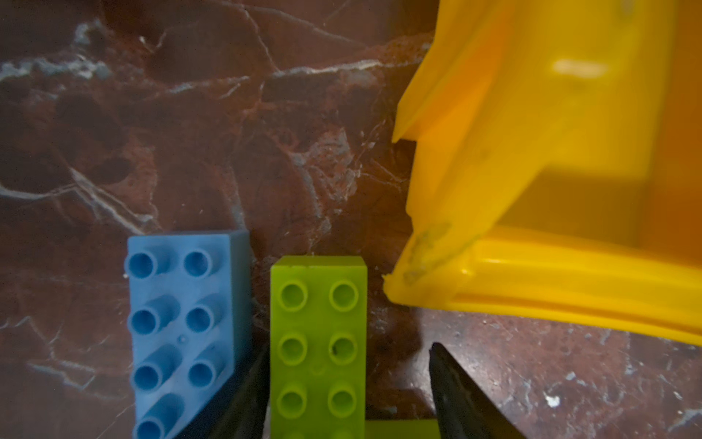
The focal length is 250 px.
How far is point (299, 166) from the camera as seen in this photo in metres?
0.098

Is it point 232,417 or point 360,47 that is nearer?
point 232,417

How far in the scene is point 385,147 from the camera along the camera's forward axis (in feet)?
0.328

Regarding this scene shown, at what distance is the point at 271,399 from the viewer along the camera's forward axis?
0.258 feet

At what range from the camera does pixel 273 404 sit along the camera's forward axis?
79 millimetres

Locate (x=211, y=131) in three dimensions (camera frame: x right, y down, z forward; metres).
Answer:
(-0.054, -0.032, 0.096)

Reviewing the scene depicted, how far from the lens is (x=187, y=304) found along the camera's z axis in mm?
79

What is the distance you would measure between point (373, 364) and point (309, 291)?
48mm

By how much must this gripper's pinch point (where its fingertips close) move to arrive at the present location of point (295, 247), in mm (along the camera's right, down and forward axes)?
(-21, -40, 5)

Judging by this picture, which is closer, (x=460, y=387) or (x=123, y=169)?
(x=460, y=387)

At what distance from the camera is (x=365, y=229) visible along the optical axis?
0.330 feet

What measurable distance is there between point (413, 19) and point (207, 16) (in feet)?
0.265

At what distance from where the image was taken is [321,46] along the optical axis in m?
0.097

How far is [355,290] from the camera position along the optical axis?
0.079m

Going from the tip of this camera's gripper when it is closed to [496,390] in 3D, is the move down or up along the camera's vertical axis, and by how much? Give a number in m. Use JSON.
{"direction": "down", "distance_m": 0.018}

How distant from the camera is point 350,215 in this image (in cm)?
10.0

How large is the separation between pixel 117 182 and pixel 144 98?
3.2cm

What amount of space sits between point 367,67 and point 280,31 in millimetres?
36

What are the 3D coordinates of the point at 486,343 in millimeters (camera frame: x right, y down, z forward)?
(58, 50, 105)

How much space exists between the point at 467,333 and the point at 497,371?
2.1cm

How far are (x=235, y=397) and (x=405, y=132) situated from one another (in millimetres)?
95

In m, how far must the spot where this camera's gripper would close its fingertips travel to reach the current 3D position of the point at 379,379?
0.020

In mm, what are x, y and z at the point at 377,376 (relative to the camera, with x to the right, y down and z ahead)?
(12, 62, 103)

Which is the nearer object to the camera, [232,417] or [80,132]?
[232,417]

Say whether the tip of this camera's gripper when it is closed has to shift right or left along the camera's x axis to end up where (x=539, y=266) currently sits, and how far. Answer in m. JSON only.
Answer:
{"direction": "right", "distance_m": 0.047}
